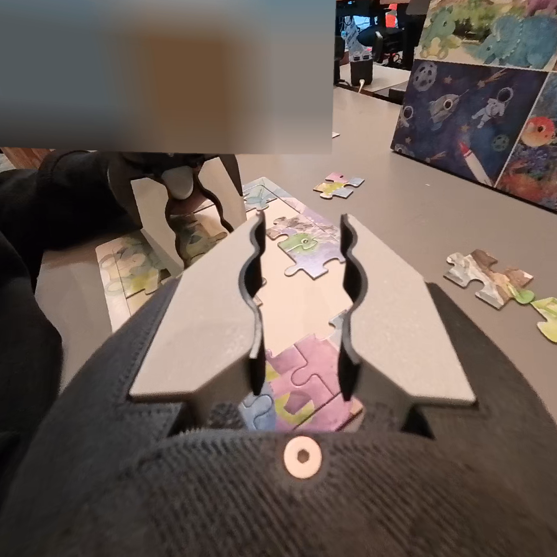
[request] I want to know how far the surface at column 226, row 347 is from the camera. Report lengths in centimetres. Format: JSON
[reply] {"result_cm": 7.6}
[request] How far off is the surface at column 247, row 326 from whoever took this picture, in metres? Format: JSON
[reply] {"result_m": 0.081}
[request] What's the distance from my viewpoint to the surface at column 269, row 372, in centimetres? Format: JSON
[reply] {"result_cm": 21.4}
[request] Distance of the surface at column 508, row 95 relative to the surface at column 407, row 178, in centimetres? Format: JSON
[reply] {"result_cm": 12.3}
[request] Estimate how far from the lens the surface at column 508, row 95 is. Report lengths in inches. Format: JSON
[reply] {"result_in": 10.4}
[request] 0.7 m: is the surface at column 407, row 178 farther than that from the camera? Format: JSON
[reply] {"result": false}
